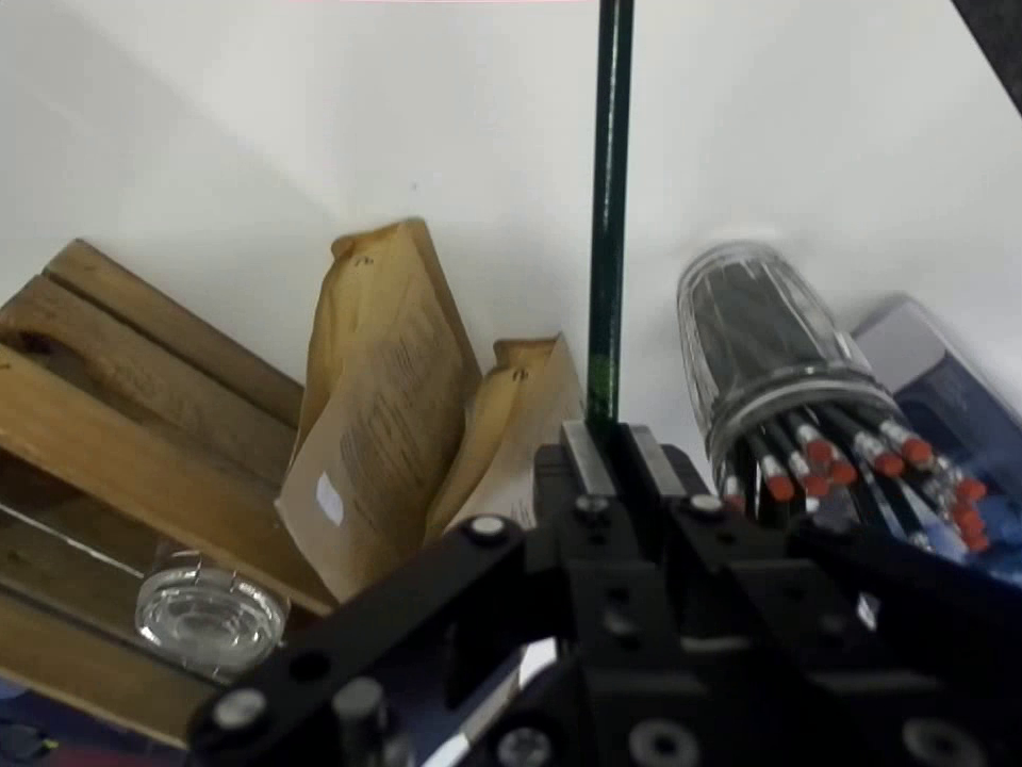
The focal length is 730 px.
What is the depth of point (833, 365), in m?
0.292
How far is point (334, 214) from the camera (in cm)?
40.0
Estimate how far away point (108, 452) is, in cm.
35.3
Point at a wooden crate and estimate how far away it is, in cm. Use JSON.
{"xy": [104, 419], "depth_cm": 36.3}
